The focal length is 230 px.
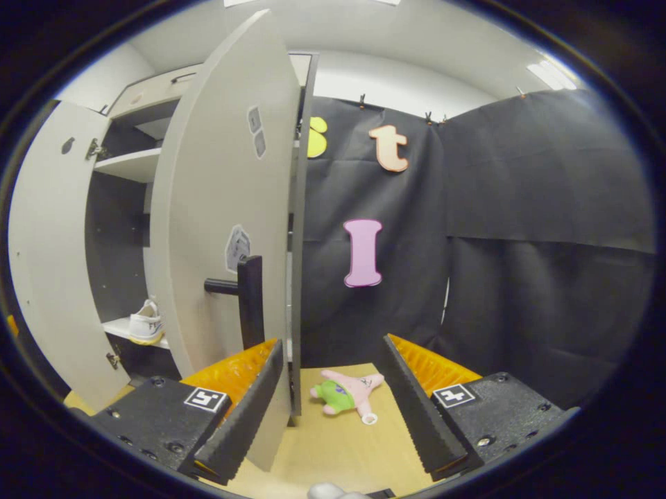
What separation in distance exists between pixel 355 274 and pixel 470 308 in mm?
560

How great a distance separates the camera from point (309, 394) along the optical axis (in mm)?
632

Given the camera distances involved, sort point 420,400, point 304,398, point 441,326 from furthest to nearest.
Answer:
point 441,326 → point 304,398 → point 420,400

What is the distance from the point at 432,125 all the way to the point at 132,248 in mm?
1433

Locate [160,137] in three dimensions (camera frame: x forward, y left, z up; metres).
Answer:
(0.449, 0.533, 0.408)

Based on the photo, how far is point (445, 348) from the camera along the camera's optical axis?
932 millimetres

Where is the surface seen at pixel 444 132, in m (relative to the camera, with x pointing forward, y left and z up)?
(0.889, -0.579, 0.682)

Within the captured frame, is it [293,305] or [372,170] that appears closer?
[293,305]

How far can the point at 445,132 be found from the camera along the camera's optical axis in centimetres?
88.6

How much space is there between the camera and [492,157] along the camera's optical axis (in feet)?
2.134

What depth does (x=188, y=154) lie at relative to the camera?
0.394ft

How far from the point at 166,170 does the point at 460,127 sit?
3.788ft

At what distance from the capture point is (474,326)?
0.778 metres

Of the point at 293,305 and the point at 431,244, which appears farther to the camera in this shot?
the point at 431,244

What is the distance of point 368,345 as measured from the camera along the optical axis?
0.985 metres

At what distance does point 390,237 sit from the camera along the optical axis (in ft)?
3.108

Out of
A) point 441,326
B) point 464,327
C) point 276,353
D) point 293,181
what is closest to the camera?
point 276,353

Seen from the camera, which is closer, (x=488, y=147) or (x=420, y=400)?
(x=420, y=400)

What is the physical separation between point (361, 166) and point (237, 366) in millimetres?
960

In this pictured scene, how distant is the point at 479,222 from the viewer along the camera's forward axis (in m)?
0.771

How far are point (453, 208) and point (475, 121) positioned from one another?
0.499 meters

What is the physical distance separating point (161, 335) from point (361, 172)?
95.9cm

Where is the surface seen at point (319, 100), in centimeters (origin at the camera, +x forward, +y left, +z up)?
(84.7, 5.4, 81.9)
